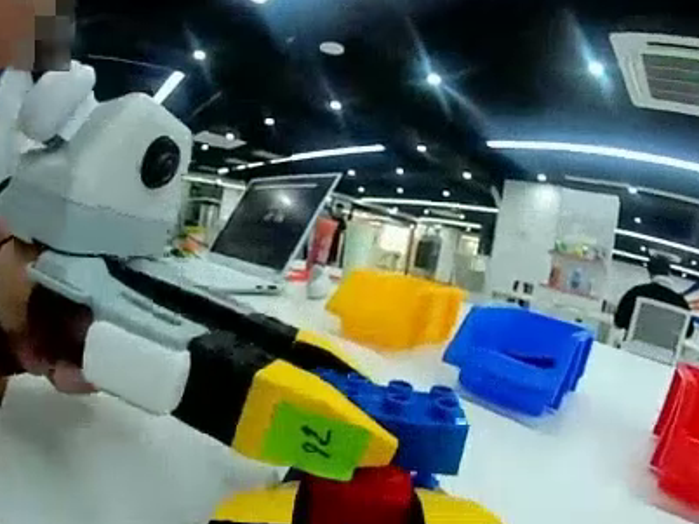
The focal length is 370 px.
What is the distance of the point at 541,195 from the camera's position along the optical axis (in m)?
4.727

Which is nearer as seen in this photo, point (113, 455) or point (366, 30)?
point (113, 455)

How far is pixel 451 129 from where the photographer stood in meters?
4.201

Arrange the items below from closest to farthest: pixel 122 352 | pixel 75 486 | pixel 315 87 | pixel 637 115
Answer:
pixel 122 352, pixel 75 486, pixel 637 115, pixel 315 87

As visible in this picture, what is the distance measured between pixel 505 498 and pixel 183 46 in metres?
4.211

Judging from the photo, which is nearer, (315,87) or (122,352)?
(122,352)

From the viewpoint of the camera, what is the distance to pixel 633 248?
4.619 m

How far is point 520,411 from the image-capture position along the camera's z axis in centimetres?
28.0

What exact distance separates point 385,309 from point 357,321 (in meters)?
0.039

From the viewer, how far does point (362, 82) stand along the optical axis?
3.600m

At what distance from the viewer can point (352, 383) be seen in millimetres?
128

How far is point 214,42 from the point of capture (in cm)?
305.1

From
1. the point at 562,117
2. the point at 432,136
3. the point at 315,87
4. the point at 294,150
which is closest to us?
the point at 562,117

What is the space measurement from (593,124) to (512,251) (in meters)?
2.285

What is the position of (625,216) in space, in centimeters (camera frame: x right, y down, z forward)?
(436.5, -90.8, 463.8)

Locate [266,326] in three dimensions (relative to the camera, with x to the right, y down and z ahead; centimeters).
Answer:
(-3.4, 2.6, 14.8)

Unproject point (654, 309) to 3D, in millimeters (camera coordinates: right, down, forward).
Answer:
(2037, 222, 1811)

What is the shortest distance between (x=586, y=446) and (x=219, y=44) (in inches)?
158.30

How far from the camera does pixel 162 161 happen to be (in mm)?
130

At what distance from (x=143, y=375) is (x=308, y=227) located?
23.77 inches

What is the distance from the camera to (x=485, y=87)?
313.5 cm

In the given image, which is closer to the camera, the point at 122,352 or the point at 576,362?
the point at 122,352

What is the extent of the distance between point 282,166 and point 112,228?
558.4 cm
